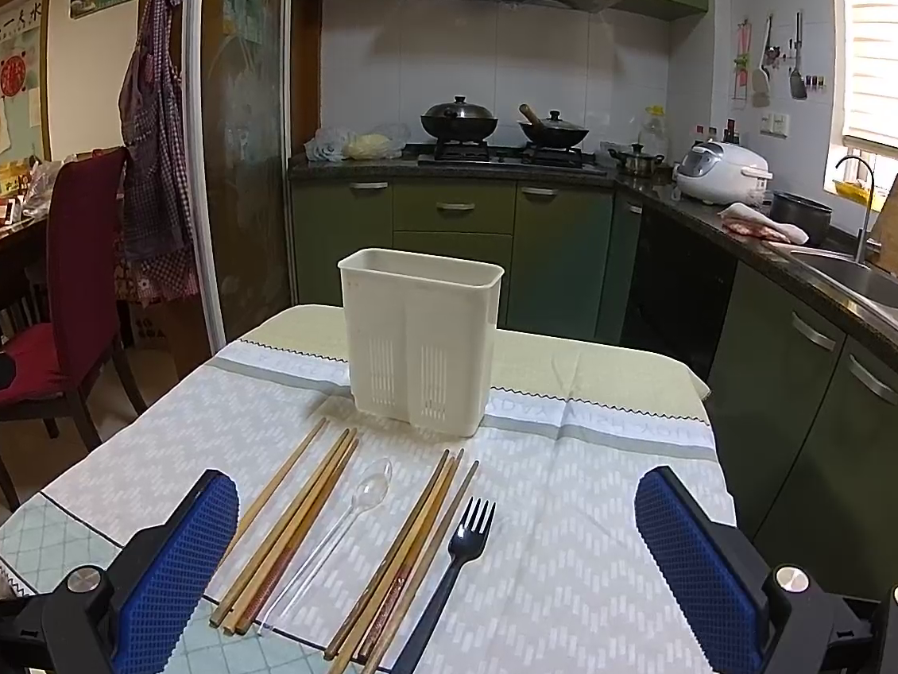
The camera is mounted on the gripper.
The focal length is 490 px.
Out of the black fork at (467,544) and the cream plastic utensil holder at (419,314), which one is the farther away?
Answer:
cream plastic utensil holder
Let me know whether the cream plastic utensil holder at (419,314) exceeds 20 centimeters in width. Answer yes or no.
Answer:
no
